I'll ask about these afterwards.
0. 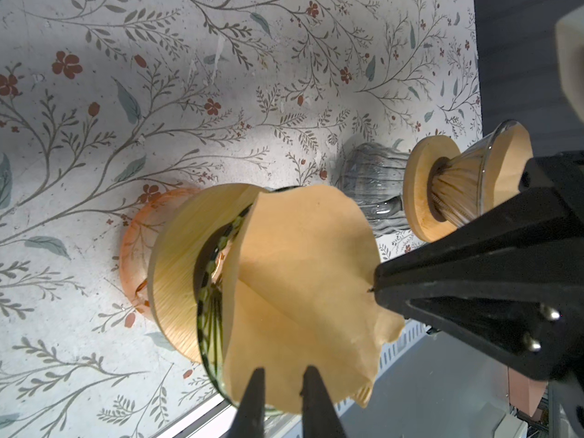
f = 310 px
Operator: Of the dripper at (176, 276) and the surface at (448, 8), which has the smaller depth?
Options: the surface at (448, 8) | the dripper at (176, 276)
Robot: the dripper at (176, 276)
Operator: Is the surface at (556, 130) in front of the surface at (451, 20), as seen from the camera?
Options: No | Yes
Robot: No
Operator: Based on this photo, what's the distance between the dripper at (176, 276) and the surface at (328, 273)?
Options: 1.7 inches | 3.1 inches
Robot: 3.1 inches
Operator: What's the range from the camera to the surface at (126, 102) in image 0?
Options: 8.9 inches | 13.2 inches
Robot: 8.9 inches
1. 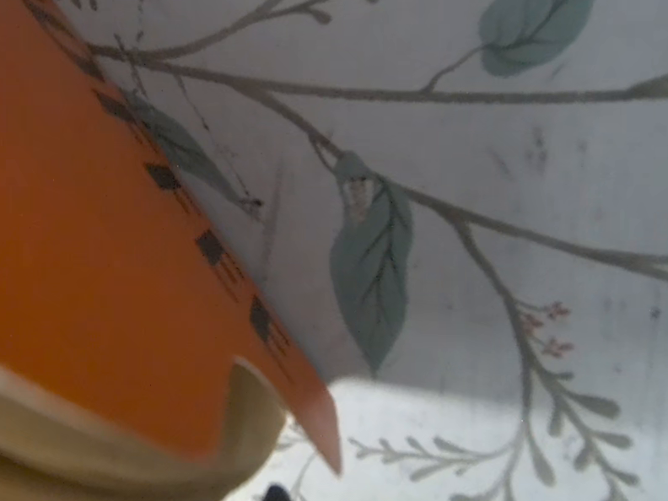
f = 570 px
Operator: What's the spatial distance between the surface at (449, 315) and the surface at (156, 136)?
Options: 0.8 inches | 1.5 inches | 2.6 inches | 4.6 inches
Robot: 2.6 inches
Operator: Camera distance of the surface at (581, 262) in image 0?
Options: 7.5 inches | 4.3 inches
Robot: 4.3 inches
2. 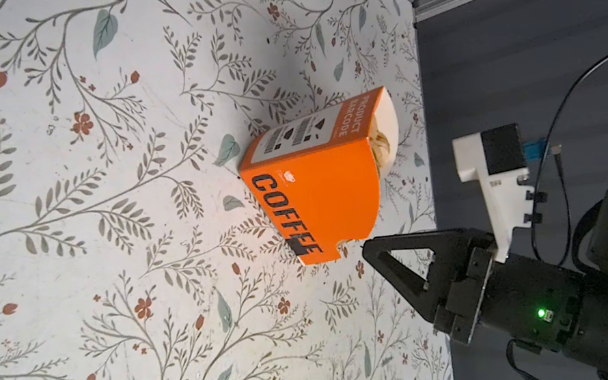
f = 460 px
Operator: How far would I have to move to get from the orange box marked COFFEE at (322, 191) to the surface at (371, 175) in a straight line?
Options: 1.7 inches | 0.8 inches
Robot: 1.7 inches
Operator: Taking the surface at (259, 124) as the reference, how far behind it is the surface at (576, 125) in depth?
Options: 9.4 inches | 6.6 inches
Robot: 9.4 inches
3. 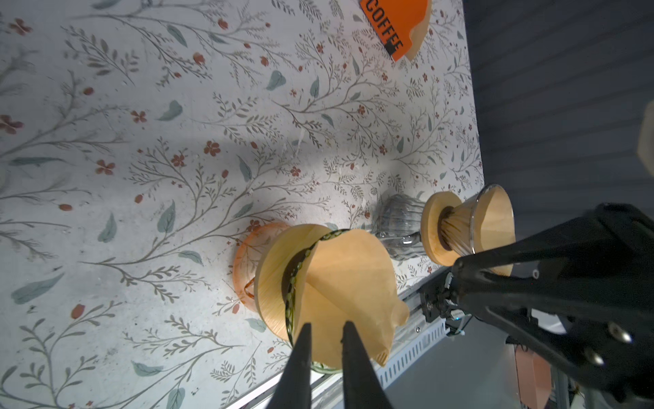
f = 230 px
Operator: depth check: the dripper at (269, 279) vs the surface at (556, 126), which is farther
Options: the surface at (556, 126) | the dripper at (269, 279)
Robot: the surface at (556, 126)
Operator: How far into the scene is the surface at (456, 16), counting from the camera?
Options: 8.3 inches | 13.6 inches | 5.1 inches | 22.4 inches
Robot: 22.4 inches
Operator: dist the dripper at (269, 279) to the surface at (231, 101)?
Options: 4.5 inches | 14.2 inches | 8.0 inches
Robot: 8.0 inches
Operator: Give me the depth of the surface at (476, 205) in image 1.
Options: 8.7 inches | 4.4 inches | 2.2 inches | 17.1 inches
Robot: 4.4 inches
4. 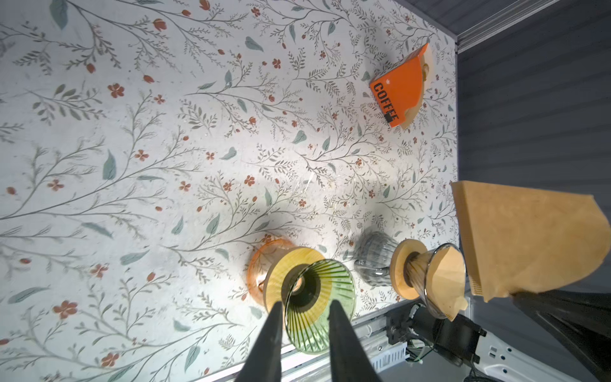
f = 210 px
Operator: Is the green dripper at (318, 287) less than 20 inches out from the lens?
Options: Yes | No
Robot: Yes
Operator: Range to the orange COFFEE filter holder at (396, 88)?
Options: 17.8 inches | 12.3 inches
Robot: 17.8 inches
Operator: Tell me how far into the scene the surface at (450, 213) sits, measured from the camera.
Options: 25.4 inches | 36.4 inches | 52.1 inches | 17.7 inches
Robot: 25.4 inches
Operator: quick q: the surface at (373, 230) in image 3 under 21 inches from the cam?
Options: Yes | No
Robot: Yes
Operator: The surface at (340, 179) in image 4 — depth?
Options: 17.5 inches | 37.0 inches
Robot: 17.5 inches
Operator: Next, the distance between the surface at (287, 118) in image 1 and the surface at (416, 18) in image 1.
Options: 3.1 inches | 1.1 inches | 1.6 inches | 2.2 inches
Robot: 1.1 inches
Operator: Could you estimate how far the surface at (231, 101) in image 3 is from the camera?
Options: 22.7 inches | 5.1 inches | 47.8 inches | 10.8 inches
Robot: 10.8 inches
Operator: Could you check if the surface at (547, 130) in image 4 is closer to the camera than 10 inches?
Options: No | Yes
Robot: No
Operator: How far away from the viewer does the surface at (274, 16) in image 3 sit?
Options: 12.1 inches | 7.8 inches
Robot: 12.1 inches
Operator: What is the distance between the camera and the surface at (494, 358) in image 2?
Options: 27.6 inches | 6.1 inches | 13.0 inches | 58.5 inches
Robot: 27.6 inches
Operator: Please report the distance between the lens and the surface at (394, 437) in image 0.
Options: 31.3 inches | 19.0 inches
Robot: 19.0 inches
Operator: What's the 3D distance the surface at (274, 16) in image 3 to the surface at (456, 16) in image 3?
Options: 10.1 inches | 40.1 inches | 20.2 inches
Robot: 20.2 inches
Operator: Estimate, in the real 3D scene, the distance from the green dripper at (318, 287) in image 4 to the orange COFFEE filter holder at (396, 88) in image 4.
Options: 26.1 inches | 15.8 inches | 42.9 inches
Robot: 15.8 inches
